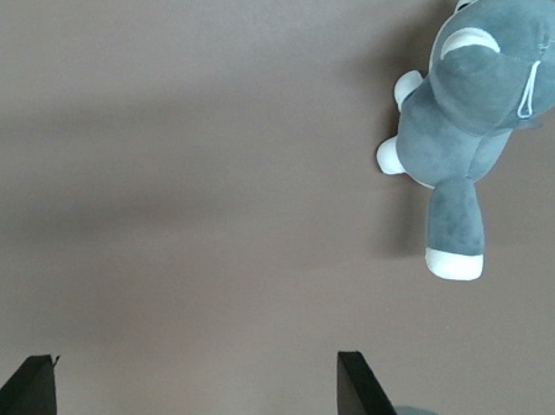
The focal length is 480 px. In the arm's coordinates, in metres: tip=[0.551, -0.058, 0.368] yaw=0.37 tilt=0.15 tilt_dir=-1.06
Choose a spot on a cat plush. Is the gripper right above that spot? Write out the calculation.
Cat plush: pixel (512, 54)
Going straight down, the gripper lands at: (206, 152)
Error right in the image ≈ 0.235 m
Error up in the image ≈ 0.100 m
Image right, in the arm's axes = (cos(yaw), sin(yaw)) = (cos(0.37), sin(0.37)) = (0.932, 0.362)
Image up, in the arm's axes = (-sin(yaw), cos(yaw)) = (-0.362, 0.932)
Move = error right · image right + error up · image up = 0.235 · (0.932, 0.362) + 0.100 · (-0.362, 0.932) = (0.183, 0.178) m
Goal = tip + move = (0.551, -0.058) + (0.183, 0.178) = (0.734, 0.120) m
Length of the move = √(0.183² + 0.178²) = 0.255 m
Lined up (within 0.02 m)? 0.255 ≥ 0.02, so no
